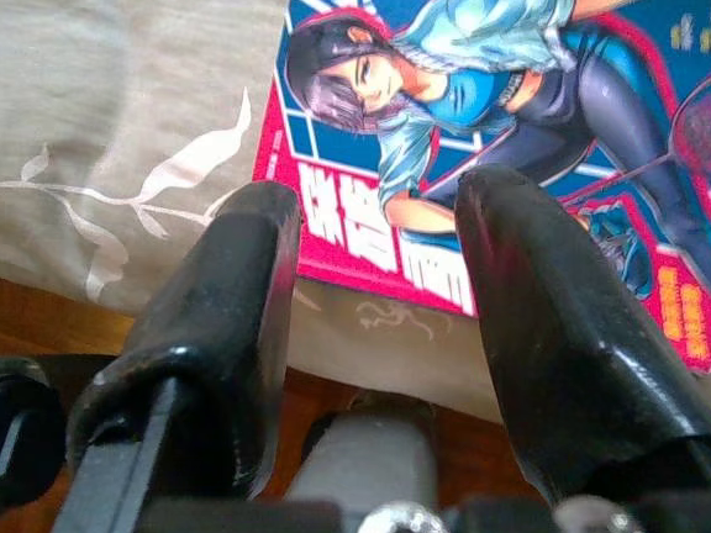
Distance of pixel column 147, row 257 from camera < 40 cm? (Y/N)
Y.

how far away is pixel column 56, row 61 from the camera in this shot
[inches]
Roughly 10.1 in.

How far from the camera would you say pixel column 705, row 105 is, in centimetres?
Roughly 19.7 cm.

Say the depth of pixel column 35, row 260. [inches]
Roughly 11.3 in.

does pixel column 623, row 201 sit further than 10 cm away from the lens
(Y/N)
Y.

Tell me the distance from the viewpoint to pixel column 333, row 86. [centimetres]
Roughly 22.6 cm.

